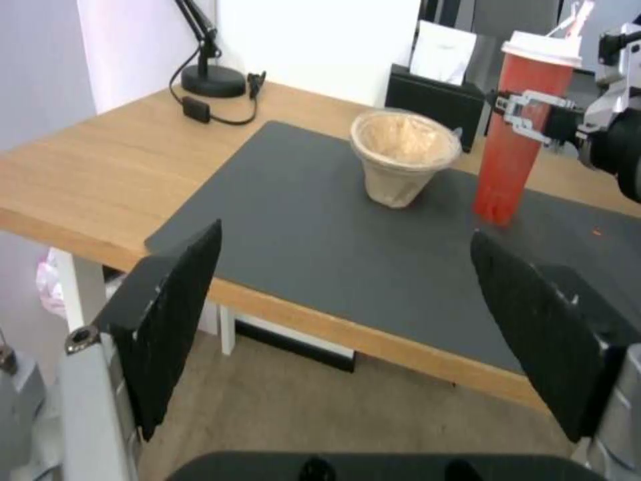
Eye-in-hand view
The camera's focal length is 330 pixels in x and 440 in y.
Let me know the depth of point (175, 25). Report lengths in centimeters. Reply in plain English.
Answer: Along the camera's viewing axis, point (175, 25) is 86.7 centimeters out.
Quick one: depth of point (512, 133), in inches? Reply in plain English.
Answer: Point (512, 133) lies at roughly 16.5 inches from the camera.
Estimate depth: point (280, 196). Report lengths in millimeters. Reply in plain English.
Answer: From where the picture was taken, point (280, 196) is about 439 millimeters away.
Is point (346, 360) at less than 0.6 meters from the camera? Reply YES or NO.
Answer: NO
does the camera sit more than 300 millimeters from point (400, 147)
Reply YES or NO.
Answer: YES
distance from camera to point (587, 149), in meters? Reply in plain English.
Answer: The range from the camera to point (587, 149) is 0.325 meters.
